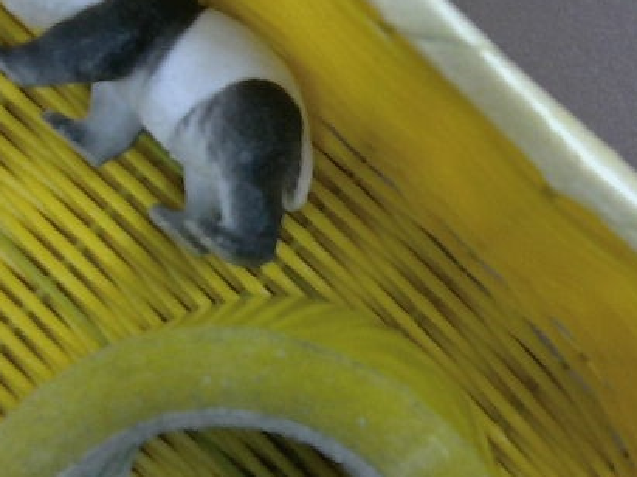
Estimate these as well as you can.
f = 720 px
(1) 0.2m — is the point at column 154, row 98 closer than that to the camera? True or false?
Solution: True
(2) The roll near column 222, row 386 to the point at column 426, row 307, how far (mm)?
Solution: ~65mm
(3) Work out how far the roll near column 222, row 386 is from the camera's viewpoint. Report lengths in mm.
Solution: ~125mm
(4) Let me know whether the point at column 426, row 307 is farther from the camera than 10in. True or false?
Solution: False
